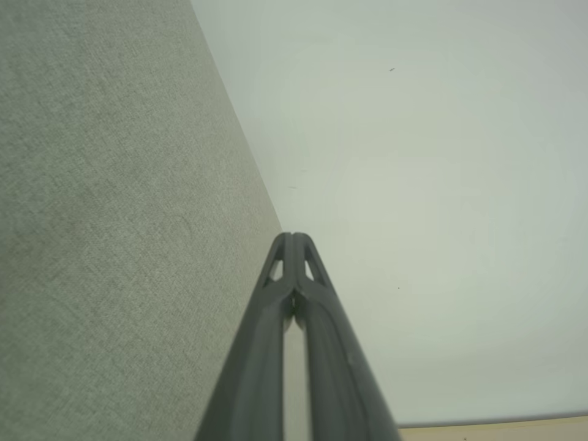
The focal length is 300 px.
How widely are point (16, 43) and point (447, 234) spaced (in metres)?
0.782

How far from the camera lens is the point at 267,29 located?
525mm

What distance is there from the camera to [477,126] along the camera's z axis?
0.593 metres

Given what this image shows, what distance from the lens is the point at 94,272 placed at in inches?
6.08

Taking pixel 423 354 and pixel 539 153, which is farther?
pixel 423 354

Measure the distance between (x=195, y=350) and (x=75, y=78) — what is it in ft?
0.645

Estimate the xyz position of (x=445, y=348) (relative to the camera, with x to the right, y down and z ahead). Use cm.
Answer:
(48.1, 40.5, 93.4)

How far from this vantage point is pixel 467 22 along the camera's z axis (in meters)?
0.509

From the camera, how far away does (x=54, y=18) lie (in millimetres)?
160

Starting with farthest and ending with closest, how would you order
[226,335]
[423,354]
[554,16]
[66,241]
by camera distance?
[423,354], [554,16], [226,335], [66,241]

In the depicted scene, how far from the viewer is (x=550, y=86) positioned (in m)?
0.545

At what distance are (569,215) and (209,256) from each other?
2.653 ft

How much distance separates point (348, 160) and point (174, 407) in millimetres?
556

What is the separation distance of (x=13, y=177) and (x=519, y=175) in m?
0.790

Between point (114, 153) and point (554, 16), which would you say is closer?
point (114, 153)

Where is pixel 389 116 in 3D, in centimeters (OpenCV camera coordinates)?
(18.6, -20.3, 59.4)

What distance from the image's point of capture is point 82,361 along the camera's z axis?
14.0 centimetres

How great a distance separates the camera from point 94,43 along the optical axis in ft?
0.613

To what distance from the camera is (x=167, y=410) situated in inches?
7.21

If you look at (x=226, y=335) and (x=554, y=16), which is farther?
(x=554, y=16)

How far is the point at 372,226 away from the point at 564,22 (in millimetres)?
487

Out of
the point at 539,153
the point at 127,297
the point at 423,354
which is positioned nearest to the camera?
the point at 127,297

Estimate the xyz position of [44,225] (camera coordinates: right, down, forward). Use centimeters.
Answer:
(-11.9, 0.2, 13.5)
